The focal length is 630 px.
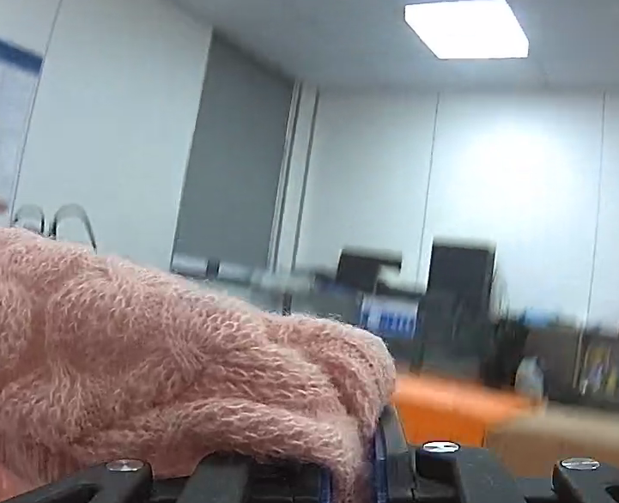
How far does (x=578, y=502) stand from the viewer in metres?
0.074

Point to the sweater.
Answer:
(82, 345)

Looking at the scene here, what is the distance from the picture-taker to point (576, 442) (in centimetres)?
37.2

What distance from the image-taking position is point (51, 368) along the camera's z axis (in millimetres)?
129

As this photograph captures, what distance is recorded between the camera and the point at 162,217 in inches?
143.68

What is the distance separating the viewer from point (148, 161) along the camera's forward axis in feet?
11.613

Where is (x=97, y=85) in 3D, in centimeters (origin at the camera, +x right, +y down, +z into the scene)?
(-113.4, -88.3, 320.1)

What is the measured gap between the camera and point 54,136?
304.1 centimetres

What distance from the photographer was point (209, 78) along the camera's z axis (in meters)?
3.849

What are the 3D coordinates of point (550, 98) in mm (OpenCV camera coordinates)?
(1489, -963, 3704)

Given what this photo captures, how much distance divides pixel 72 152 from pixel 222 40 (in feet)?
4.338

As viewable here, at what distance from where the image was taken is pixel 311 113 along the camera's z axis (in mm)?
4553
